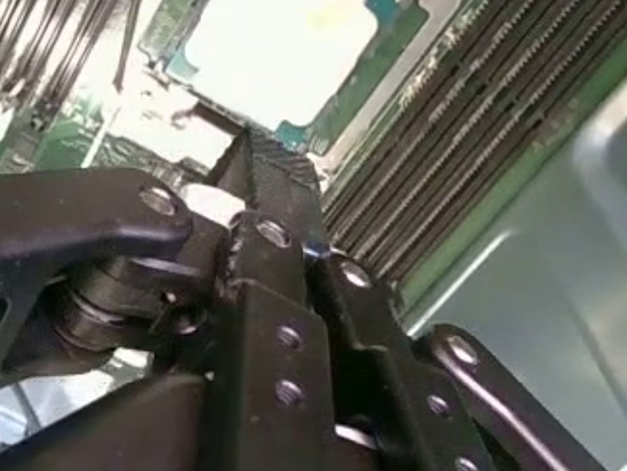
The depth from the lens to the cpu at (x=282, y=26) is 8.3 inches.
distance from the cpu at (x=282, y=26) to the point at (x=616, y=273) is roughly 4.2 inches
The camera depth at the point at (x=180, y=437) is 3.2 inches.
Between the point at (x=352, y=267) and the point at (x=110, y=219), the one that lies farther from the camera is the point at (x=352, y=267).
